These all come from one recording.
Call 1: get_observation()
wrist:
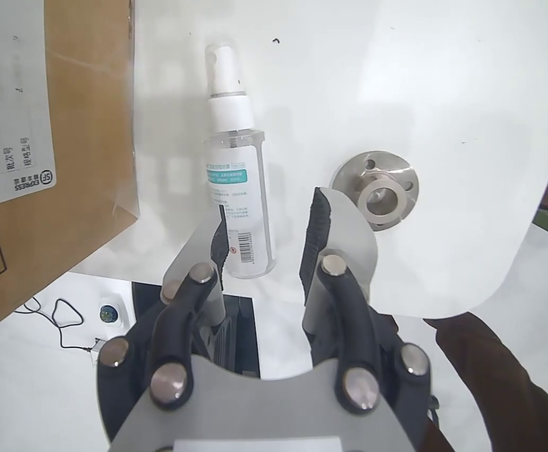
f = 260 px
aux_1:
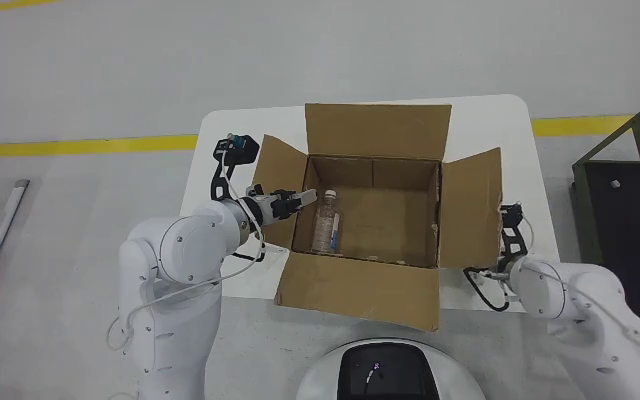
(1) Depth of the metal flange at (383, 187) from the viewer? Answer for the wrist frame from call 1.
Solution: around 15.5 cm
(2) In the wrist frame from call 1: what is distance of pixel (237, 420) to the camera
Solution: around 5.4 cm
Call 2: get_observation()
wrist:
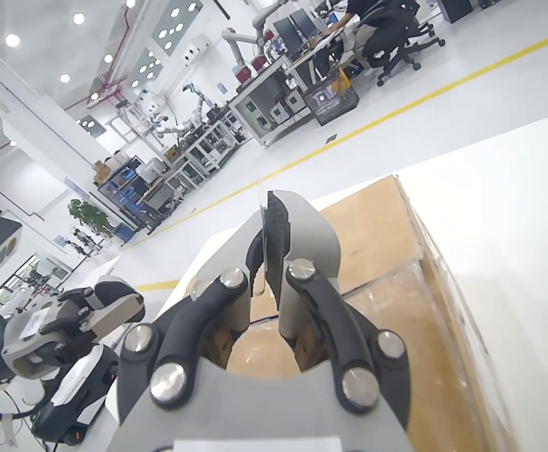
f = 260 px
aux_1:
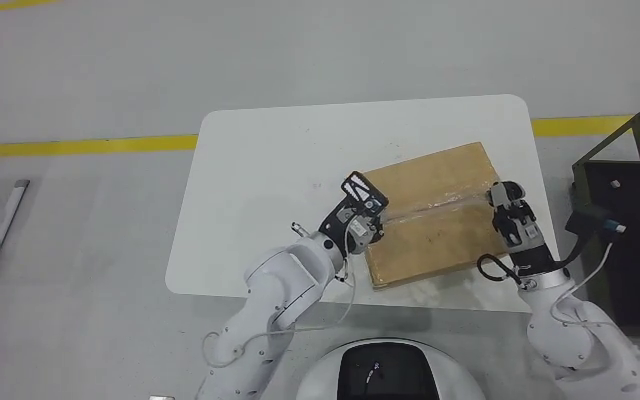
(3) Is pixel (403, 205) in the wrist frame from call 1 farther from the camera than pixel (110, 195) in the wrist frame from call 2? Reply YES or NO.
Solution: NO
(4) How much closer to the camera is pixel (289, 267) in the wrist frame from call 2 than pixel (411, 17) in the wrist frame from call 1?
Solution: 4.7 cm
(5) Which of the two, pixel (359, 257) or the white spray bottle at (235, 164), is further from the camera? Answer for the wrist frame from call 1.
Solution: the white spray bottle at (235, 164)
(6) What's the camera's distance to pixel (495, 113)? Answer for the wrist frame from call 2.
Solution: around 131.1 cm
